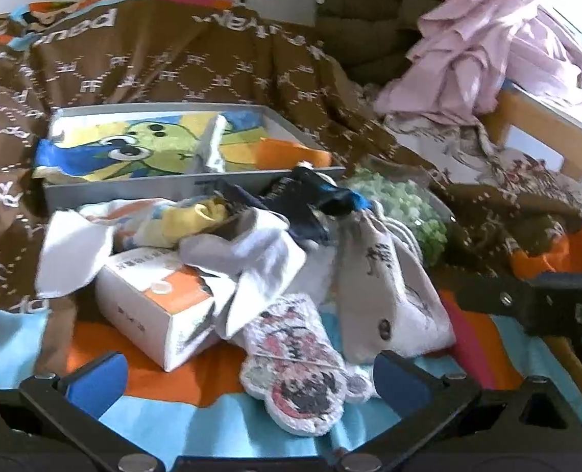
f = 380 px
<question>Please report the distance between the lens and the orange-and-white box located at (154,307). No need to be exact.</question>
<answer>8 in</answer>
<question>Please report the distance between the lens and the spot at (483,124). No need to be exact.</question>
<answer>26 in</answer>
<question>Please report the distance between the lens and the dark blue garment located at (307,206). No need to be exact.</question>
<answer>11 in</answer>
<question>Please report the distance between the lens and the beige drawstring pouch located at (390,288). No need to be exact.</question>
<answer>10 in</answer>
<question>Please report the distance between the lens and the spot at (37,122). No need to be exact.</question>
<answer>18 in</answer>
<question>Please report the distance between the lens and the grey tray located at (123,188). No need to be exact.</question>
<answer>14 in</answer>
